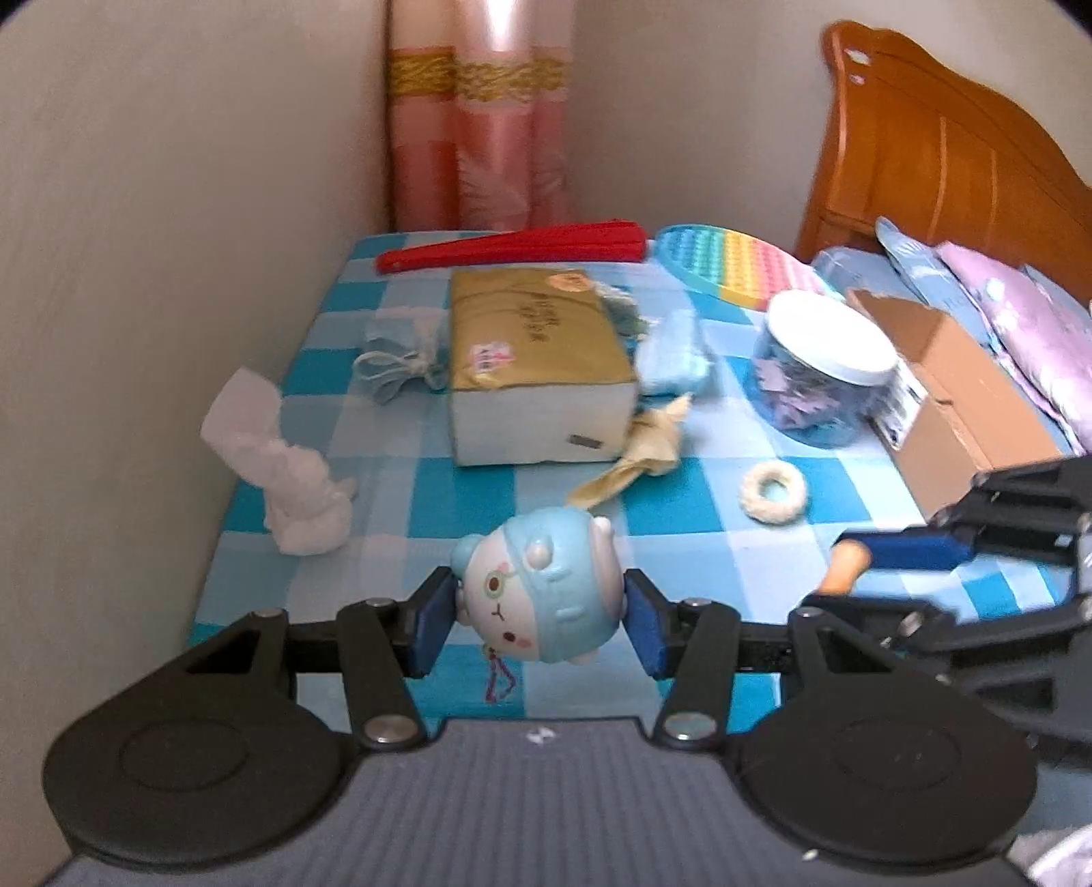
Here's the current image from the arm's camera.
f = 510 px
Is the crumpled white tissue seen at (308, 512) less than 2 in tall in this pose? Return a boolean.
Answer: False
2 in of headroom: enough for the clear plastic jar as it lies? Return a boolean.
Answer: False
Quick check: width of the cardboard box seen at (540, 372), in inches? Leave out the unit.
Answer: 3.6
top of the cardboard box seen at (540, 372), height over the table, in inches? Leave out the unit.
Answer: 2.5
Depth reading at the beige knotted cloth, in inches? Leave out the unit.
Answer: 10.6
